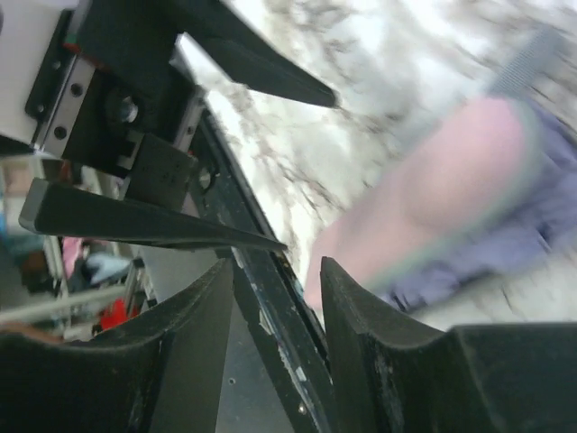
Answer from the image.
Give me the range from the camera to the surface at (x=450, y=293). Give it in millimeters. About 217 millimeters.
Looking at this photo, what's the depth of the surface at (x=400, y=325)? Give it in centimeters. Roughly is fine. Looks like 8 centimeters.
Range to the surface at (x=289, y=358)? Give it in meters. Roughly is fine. The camera is 0.44 meters from the surface at (x=289, y=358).
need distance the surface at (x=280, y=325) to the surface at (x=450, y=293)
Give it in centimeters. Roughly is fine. It comes to 26 centimeters.
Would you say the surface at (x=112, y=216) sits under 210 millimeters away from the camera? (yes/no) yes
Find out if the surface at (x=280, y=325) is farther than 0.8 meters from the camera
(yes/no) no
